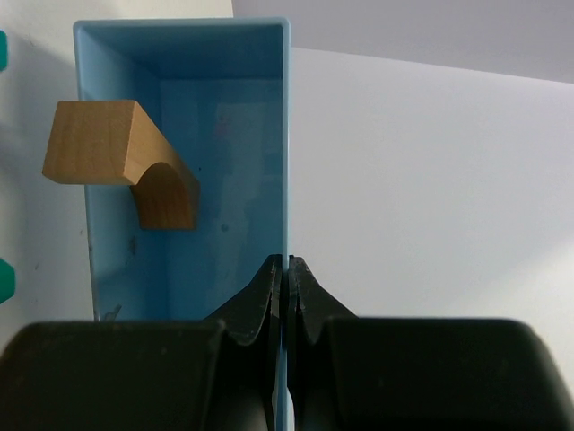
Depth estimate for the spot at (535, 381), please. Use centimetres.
Depth: 3.0 cm.
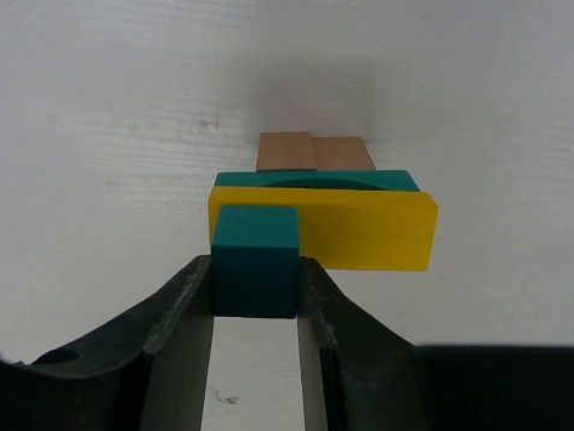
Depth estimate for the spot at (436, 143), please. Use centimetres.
Depth: 23.4 cm.
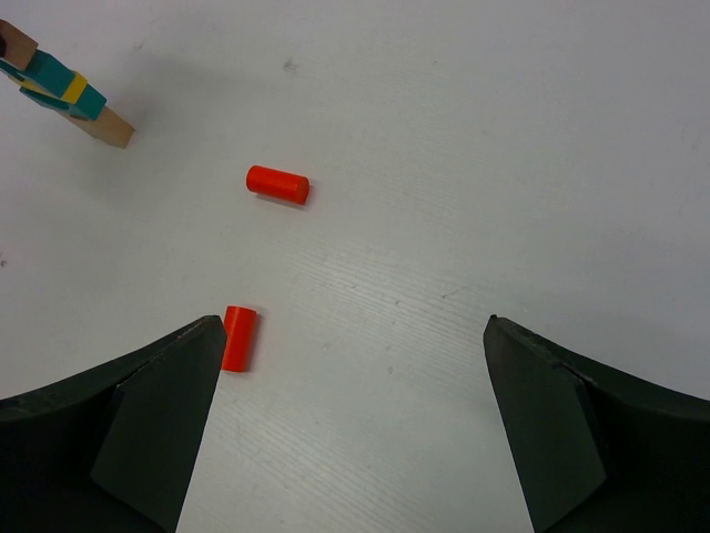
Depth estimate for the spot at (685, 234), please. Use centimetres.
Depth: 29.9 cm.
